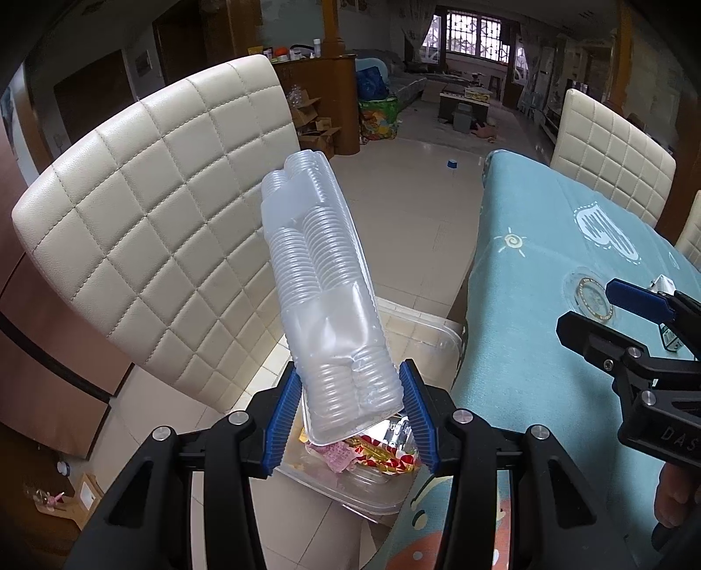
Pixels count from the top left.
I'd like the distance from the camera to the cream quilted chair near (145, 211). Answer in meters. 0.212m
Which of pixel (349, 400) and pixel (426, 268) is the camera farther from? pixel (426, 268)
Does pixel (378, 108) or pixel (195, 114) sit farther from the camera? pixel (378, 108)
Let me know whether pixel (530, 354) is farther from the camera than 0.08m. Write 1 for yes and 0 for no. 1
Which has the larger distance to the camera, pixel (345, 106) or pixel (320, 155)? pixel (345, 106)
